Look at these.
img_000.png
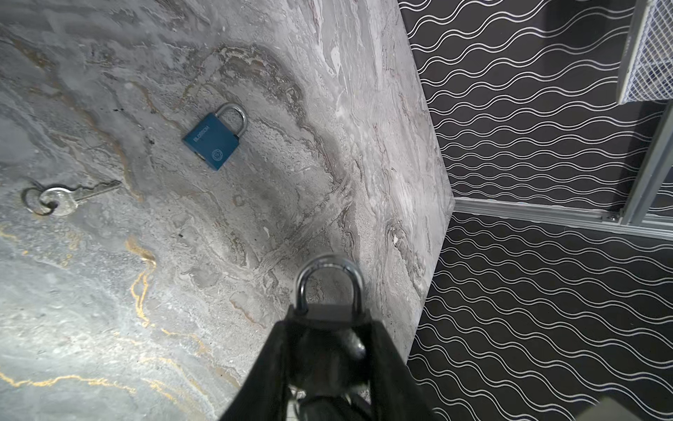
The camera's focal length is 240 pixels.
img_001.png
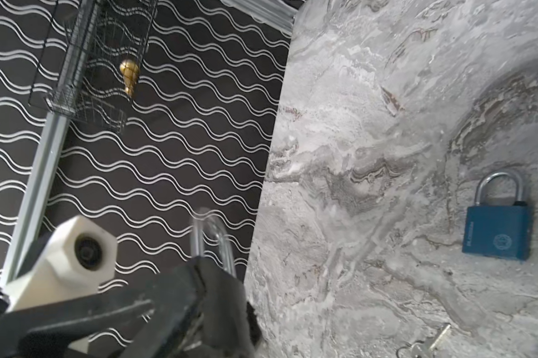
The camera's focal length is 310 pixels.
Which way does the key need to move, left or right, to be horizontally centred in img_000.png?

right

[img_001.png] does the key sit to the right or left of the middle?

right

